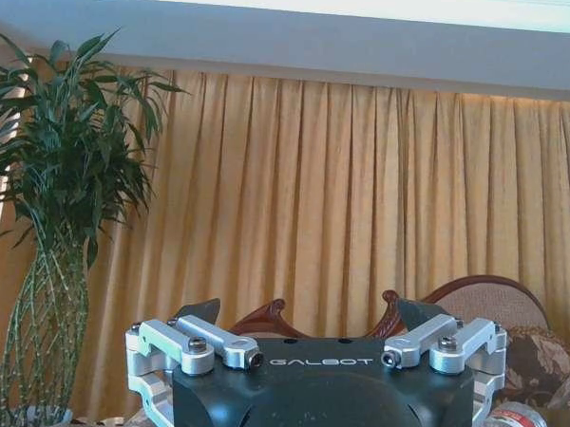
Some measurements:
What distance is the point at <260, 74> from the camera at (metres)? about 2.54 m
Please estimate how far the point at <44, 67> lies from the point at <247, 134>. (in metres) about 1.30 m
How far does the camera sit from the point at <340, 78> (metres)? about 2.52 m
If you stretched a string from the point at <340, 78> straight to the point at <260, 74>, how long would it be (metres)? about 0.54 m
What distance is the point at <502, 164> from the camera at (metres)? about 2.54 m
am i right that the point at <120, 41> is further from camera than the point at <247, 134>
Yes or no? no
From the camera, how far is the point at <375, 234> (metres)? about 2.39 m
Judging from the image, how far is the point at <120, 41> from the point at <375, 234> (metres)? about 1.91 m
